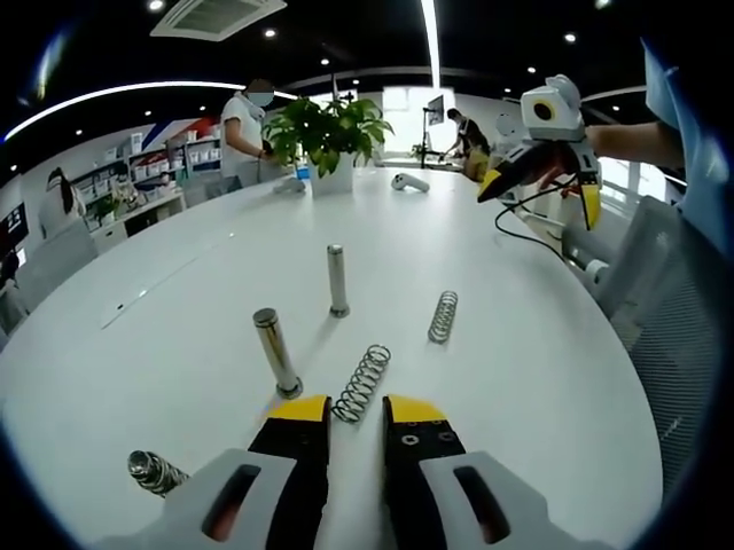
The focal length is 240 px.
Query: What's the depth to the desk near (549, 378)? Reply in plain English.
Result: I'd estimate 123 mm.
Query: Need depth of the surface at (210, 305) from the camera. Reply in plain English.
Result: It's 213 mm away.
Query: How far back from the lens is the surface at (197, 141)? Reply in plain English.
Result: It's about 3744 mm away.
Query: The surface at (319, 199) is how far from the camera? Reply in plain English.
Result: About 629 mm.
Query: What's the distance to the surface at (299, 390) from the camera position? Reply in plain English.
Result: About 133 mm.
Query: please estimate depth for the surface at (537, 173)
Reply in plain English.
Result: 229 mm from the camera.
